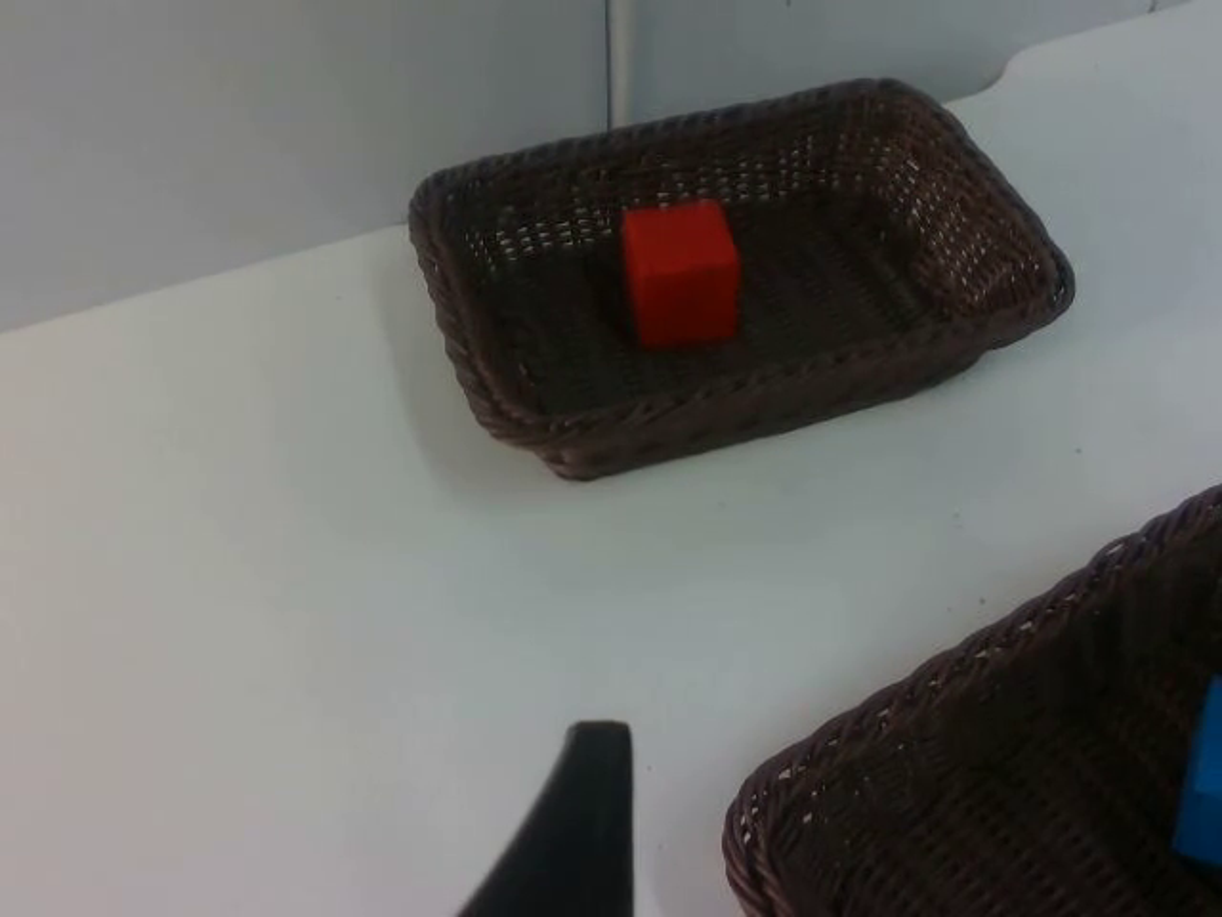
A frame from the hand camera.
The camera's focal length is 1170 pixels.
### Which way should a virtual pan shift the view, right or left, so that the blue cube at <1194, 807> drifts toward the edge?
left

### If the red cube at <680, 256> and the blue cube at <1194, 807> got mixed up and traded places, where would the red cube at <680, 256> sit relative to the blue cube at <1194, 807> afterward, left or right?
right

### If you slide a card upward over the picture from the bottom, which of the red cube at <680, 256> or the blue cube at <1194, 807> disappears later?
the red cube

